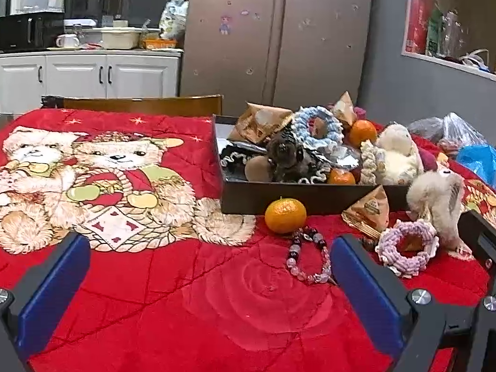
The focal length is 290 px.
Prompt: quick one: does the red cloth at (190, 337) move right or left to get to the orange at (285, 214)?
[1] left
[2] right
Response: [2] right

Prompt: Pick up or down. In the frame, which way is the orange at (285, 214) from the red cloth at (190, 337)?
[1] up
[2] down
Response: [1] up

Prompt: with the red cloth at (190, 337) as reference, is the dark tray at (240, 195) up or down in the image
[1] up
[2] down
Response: [1] up

